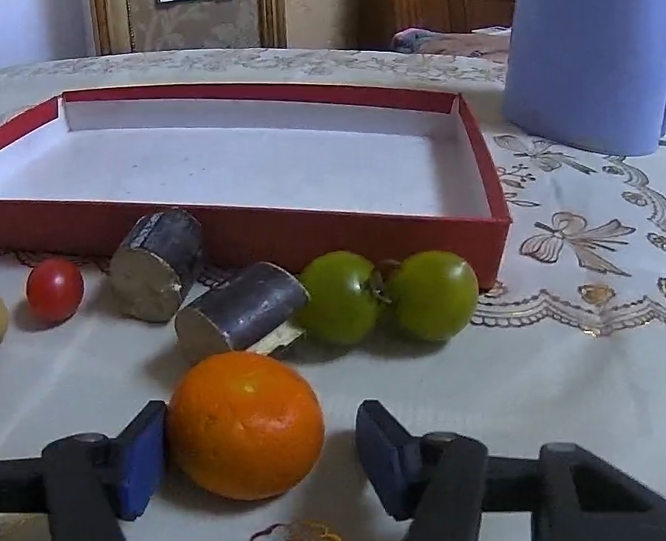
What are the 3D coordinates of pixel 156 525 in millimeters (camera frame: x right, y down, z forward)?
(-48, 71, 136)

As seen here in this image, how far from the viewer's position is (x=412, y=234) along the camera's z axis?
0.724 ft

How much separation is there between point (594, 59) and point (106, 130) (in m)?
0.391

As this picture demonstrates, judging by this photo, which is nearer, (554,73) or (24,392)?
(24,392)

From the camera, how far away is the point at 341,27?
125.3 cm

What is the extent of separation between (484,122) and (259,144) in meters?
0.192

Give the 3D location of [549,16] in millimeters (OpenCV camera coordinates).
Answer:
(177, -199, 381)

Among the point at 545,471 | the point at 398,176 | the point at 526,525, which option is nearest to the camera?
the point at 545,471

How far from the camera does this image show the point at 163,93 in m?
0.392

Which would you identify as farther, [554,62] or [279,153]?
[554,62]

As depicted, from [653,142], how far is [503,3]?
120.5 centimetres

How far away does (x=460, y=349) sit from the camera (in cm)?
20.4

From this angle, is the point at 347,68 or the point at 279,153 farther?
the point at 347,68

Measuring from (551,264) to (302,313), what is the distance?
0.133m

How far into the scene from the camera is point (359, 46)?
1295 millimetres

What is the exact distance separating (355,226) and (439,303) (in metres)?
0.050

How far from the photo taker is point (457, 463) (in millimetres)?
89

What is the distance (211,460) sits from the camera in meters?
0.132

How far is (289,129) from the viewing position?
39.1 cm

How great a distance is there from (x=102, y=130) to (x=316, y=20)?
0.943m

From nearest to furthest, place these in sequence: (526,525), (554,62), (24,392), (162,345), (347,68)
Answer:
(526,525)
(24,392)
(162,345)
(554,62)
(347,68)

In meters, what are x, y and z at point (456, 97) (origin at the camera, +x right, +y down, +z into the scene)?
(0.089, -0.121, 0.369)

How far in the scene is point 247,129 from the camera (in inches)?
15.49
